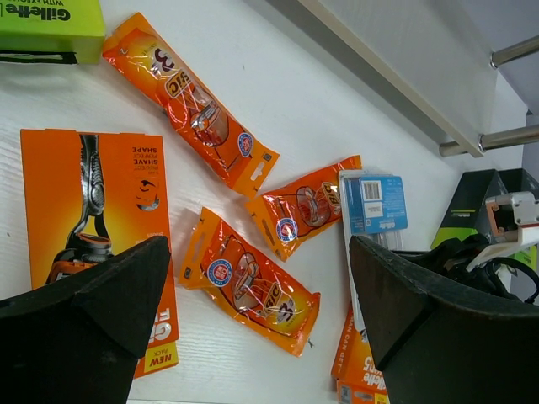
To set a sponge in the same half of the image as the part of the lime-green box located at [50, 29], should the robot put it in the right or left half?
Left.
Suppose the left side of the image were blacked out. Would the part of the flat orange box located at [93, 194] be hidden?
Yes.
